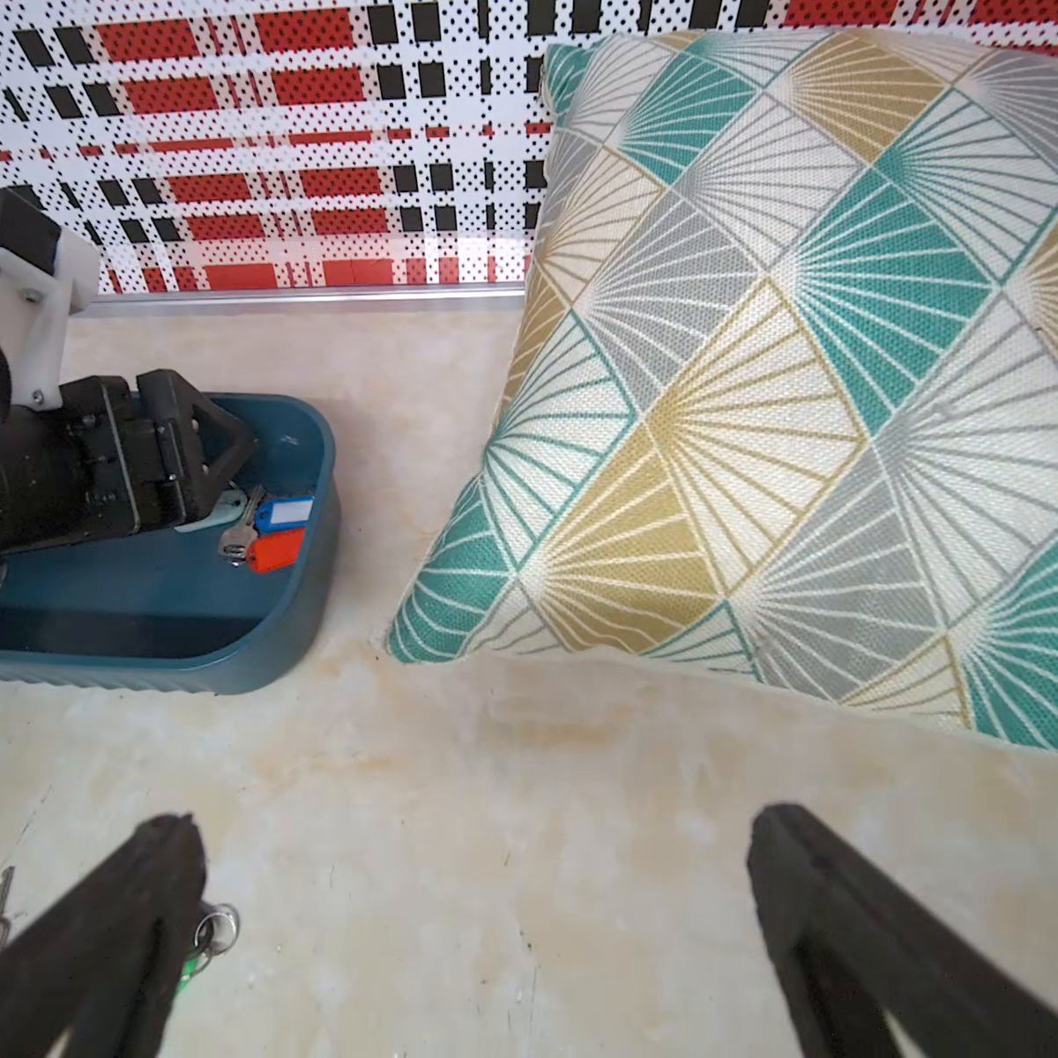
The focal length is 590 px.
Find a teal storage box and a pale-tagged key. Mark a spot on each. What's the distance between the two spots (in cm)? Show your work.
Teal storage box: at (138, 611), depth ≈ 36.0 cm
Pale-tagged key: at (238, 538), depth ≈ 38.1 cm
Offset across the image ≈ 6.7 cm
Depth offset = 38.1 - 36.0 = 2.1 cm
Distance = sqrt(offset across the image^2 + depth offset^2) = sqrt(6.7^2 + 2.1^2) = 7.0 cm
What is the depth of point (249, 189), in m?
0.511
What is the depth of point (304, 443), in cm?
37.9
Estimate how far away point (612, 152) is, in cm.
32.5
